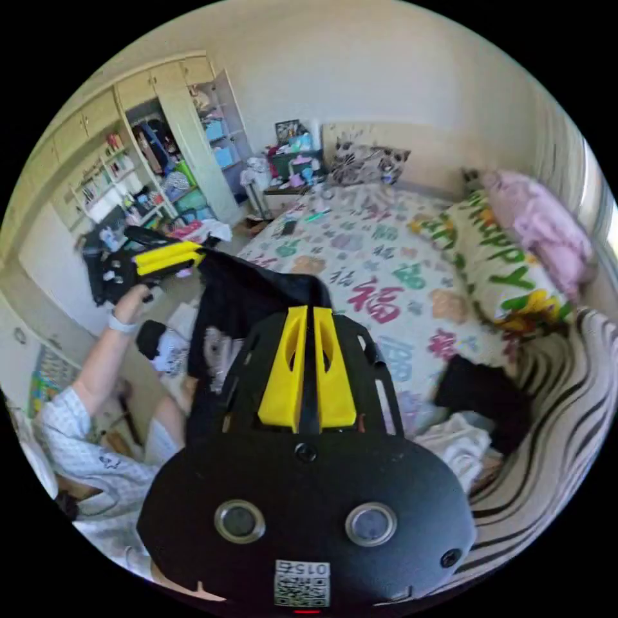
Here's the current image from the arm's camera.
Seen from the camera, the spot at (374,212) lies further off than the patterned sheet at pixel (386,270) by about 0.304 m.
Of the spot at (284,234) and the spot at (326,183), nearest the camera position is the spot at (284,234).
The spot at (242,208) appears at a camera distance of 2.429 m.
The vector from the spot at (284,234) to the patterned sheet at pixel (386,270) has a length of 0.709 m.
